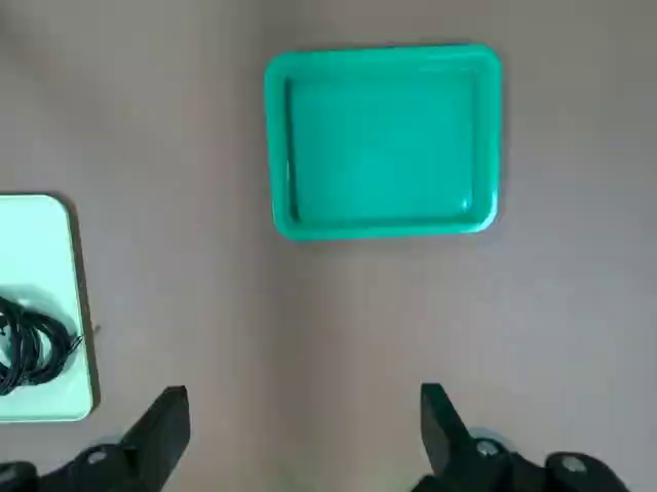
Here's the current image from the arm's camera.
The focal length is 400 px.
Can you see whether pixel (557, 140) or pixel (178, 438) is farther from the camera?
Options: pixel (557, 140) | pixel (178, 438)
pixel (557, 140)

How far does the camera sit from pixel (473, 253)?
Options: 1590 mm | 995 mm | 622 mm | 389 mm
622 mm

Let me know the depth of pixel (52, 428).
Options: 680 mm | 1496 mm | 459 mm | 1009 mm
680 mm

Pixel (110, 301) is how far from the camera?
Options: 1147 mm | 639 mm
639 mm

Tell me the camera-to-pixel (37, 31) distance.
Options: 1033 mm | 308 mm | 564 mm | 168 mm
564 mm

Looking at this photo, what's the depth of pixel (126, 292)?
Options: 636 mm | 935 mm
636 mm

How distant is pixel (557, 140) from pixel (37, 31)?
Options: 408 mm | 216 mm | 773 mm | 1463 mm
773 mm

